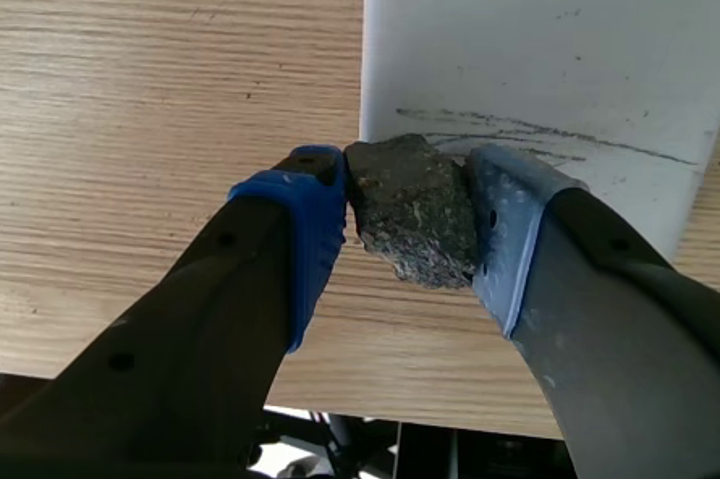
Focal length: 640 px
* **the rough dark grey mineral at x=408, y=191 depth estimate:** 12.1 centimeters
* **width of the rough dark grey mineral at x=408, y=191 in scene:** 2.3 centimeters
